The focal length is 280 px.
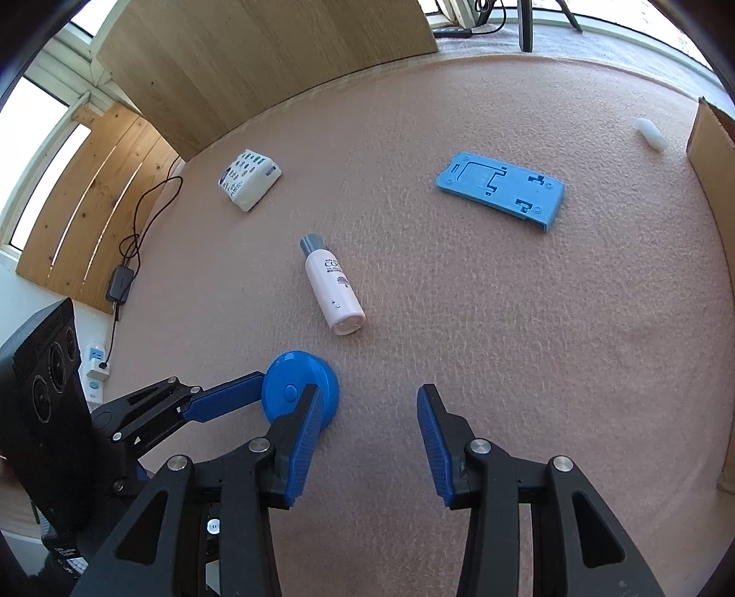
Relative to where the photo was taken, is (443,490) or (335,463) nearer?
(443,490)

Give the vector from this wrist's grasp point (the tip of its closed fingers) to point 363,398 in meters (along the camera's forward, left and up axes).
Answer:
(0.015, 0.004, -0.006)

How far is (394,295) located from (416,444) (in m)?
0.079

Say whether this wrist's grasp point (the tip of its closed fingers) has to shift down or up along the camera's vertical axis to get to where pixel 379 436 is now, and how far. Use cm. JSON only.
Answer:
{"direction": "down", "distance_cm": 2.3}

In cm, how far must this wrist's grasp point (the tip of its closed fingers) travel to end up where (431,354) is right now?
3.6

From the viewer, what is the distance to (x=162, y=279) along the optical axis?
0.306 metres

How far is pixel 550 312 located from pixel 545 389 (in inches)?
1.47

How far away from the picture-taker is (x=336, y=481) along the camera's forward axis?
5.36 inches

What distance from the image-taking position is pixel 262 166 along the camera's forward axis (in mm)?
219

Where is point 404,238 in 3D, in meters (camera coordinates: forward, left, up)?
(0.163, -0.021, 0.047)

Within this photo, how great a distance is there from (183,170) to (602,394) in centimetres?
70.3

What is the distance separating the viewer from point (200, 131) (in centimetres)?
38.3

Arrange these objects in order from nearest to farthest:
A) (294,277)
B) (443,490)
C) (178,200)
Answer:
(443,490)
(294,277)
(178,200)

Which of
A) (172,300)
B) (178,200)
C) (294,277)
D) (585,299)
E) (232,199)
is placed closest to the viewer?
(585,299)

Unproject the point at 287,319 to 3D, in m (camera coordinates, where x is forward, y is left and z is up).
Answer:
(0.183, 0.054, -0.001)

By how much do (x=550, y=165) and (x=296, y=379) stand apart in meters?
0.203

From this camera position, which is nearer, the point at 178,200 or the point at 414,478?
the point at 414,478

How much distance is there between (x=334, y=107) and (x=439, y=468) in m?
0.340

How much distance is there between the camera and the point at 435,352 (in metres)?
0.136

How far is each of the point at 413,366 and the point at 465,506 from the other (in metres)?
0.081

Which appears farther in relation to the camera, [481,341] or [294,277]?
[294,277]

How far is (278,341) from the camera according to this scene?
18.0 centimetres

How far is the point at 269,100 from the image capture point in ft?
1.074

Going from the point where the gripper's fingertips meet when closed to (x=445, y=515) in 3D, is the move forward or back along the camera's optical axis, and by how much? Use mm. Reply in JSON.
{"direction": "back", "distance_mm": 21}

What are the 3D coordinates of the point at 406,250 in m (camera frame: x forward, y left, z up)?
(0.160, -0.022, 0.040)

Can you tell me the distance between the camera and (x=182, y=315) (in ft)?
0.823

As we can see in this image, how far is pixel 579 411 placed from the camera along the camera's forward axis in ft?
0.321
